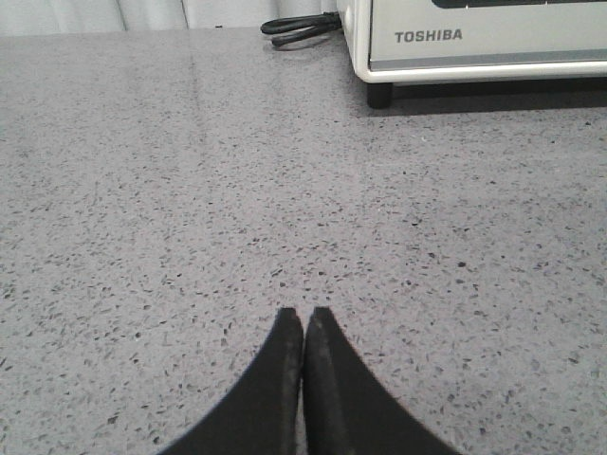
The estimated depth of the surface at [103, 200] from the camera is 25 centimetres.
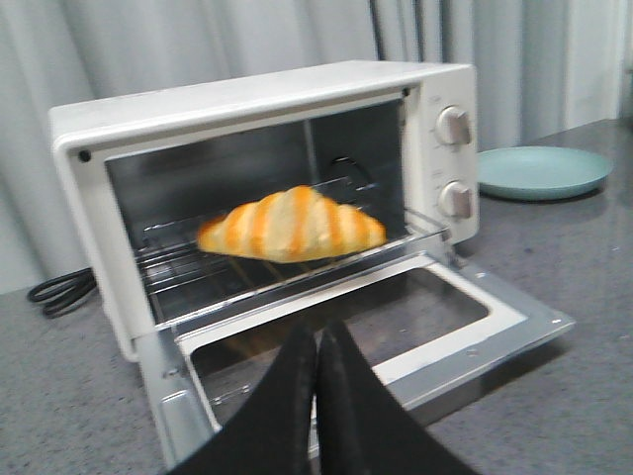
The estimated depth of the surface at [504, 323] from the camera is 36 centimetres.
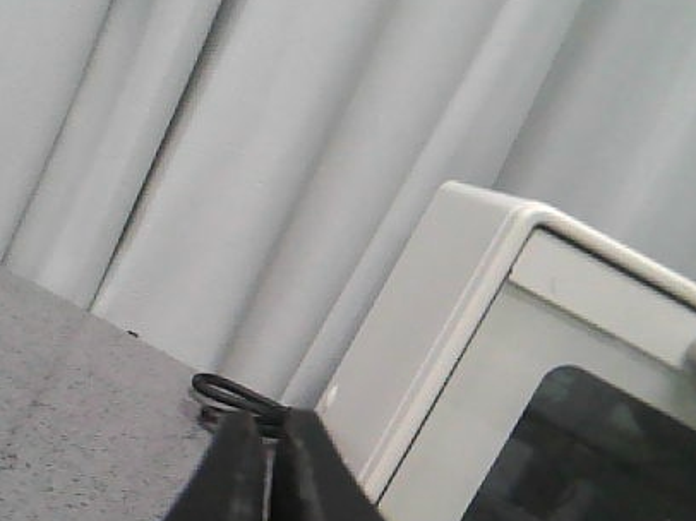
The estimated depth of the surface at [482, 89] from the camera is 59 centimetres.
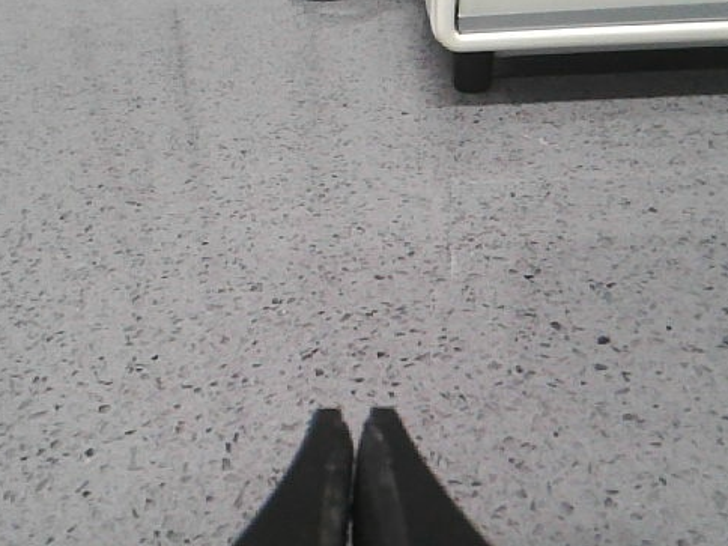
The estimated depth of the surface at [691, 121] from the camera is 30 centimetres.
